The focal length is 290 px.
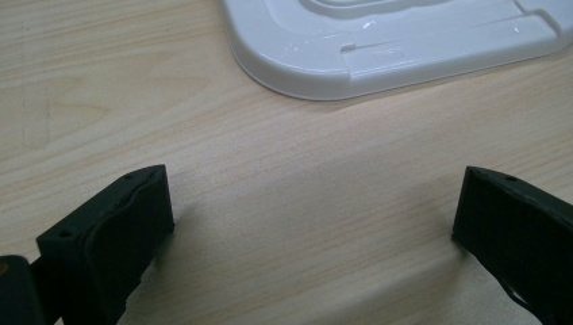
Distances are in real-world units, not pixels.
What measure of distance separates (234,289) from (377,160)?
0.07 m

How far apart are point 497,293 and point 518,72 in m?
0.09

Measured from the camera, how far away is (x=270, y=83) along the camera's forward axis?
120 mm

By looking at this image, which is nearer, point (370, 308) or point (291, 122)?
point (370, 308)

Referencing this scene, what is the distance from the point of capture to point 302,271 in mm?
92

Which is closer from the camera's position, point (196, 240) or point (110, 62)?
point (196, 240)

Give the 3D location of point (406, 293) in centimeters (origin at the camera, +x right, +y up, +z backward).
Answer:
(3.6, -4.0, -8.9)

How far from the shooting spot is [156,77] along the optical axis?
0.415ft

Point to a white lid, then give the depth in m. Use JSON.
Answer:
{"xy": [406, 46], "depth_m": 0.120}

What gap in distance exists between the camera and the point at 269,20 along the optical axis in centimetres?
12.3

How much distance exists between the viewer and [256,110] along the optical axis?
0.389 ft

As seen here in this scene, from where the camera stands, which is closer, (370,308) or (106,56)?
(370,308)

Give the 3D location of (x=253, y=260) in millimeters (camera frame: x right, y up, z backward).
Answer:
(-11, -31, -94)

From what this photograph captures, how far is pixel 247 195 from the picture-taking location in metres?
0.10

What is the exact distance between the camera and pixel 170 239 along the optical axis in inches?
3.81

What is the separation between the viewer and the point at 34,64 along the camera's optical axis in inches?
5.15

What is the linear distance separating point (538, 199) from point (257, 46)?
10.1 centimetres
